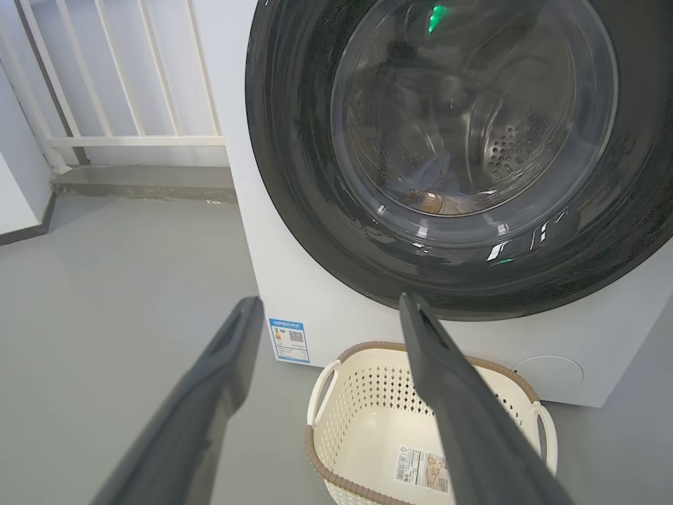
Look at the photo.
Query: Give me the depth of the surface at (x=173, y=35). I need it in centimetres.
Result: 95.9
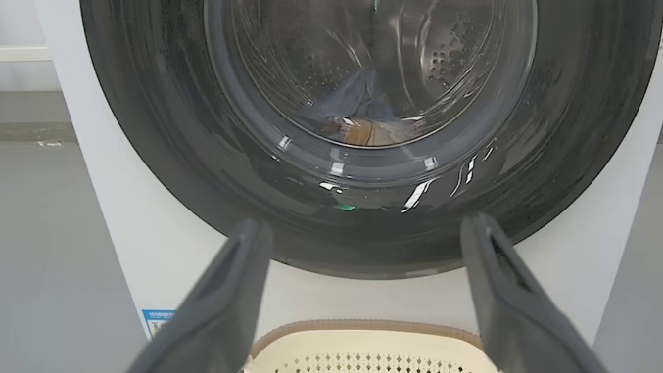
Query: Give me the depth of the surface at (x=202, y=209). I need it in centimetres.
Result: 46.9
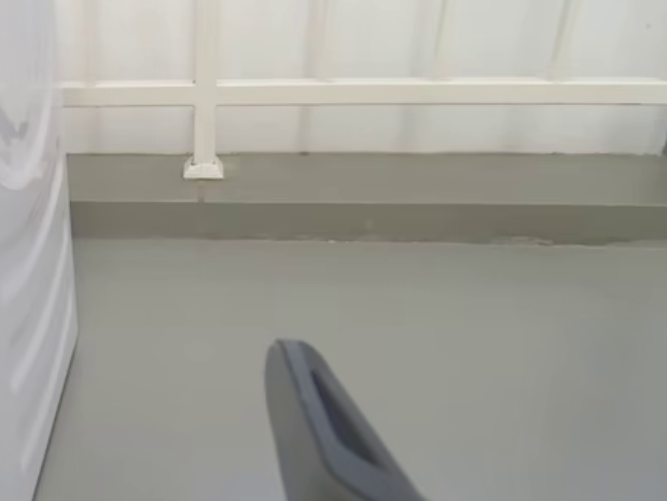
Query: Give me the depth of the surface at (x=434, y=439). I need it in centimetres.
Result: 83.7
